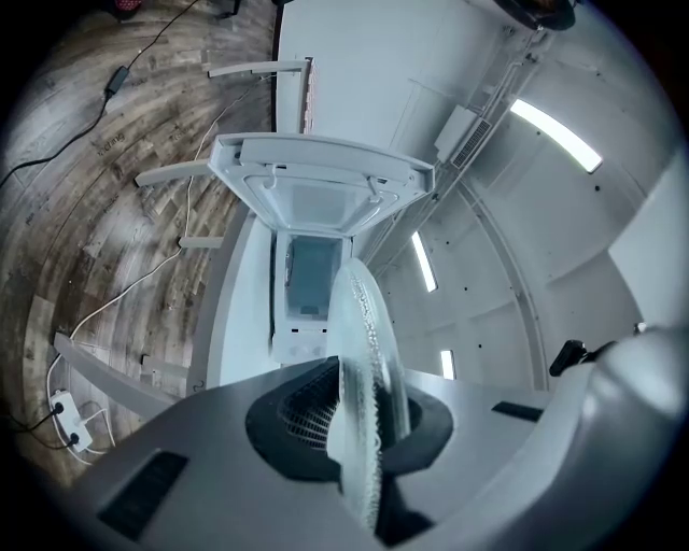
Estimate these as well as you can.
Question: Who's farther from the camera here, point (396,262) or point (285,394)?
Answer: point (396,262)

Question: Point (240,358) or point (427,240): which one is nearer the camera?
Answer: point (240,358)

Question: depth from camera for point (379,266)
(in m) Digits only.
Answer: 5.10

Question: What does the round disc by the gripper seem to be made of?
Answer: It looks like glass or clear plastic.

Question: I need to know if the turntable plate at pixel (365,378) is closer than 0.03 meters to the camera. (yes/no)
Answer: no

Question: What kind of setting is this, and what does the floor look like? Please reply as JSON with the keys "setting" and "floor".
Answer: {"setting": "indoor room with pale walls and bright strip lights", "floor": "brown and grey wood-look planks"}

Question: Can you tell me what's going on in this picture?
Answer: A fisheye view shows a grey gripper with a round, pale plate-like disc in front of a white box-like appliance whose door or lid is open.

